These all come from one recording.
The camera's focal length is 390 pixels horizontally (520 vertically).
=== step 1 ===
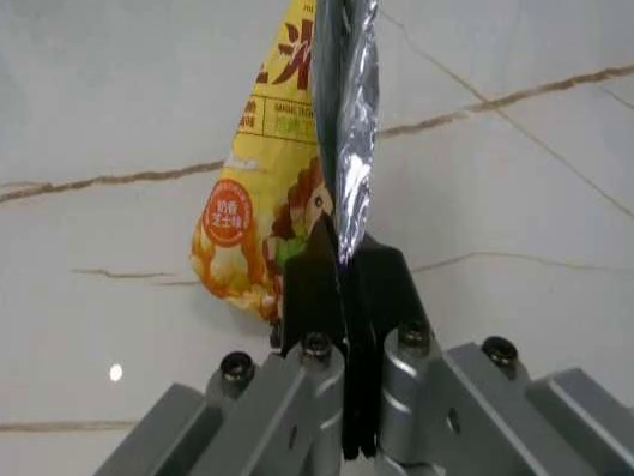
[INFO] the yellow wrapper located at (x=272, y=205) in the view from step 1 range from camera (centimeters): 14.1
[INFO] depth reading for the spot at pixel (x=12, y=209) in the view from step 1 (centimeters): 18.9
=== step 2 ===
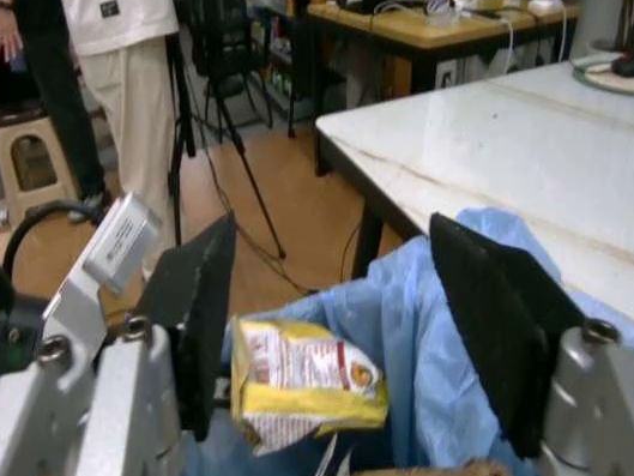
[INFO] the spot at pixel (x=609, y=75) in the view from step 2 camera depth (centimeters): 83.8
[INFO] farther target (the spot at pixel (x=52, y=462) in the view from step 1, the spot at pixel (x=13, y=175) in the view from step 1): spot at pixel (x=13, y=175) in the view from step 1
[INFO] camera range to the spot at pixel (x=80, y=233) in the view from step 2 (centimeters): 201.0
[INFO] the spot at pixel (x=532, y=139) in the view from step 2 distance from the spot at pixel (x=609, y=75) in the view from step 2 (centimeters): 36.5
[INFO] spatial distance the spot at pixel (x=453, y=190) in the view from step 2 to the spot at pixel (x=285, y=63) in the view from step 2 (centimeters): 256.2
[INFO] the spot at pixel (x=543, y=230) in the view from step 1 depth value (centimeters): 14.9
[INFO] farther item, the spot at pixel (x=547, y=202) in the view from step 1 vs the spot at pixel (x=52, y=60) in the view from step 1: spot at pixel (x=52, y=60) in the view from step 1
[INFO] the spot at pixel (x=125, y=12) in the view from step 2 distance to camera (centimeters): 106.8
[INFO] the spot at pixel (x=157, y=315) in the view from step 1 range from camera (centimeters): 14.9
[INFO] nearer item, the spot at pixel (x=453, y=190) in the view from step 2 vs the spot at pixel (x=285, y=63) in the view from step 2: spot at pixel (x=453, y=190) in the view from step 2
